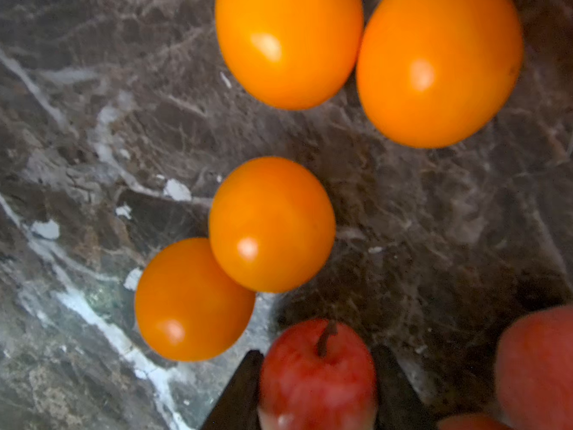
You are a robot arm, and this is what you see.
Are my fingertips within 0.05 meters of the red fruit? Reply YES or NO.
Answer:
YES
